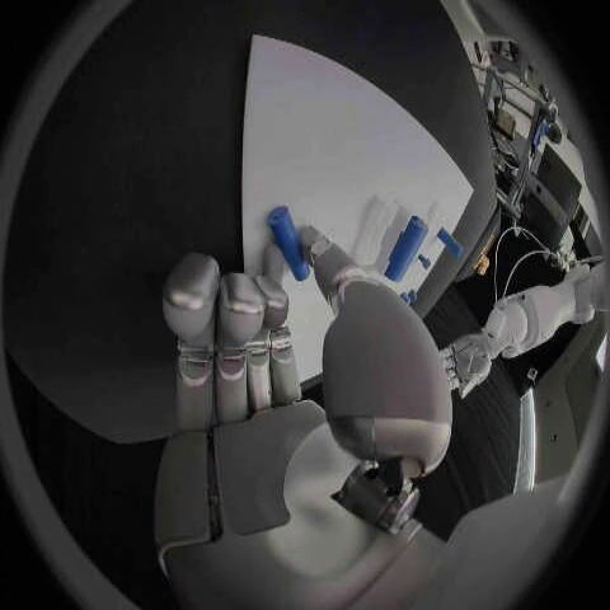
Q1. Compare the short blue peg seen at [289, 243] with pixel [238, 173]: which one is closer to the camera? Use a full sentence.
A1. Between the short blue peg seen at [289, 243] and pixel [238, 173], the one closer to the camera is pixel [238, 173].

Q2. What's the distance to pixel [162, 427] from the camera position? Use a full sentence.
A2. The camera is separated from pixel [162, 427] by 22.0 cm.

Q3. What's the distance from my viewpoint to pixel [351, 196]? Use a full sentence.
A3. The range from the camera to pixel [351, 196] is 12.5 cm.

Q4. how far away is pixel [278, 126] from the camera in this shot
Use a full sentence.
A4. In this image, the depth of pixel [278, 126] is roughly 7.5 cm.

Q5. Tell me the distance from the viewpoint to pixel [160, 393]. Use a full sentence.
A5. Looking through the camera, pixel [160, 393] is about 17.0 cm away.

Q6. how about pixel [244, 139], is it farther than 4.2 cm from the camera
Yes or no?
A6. Yes.

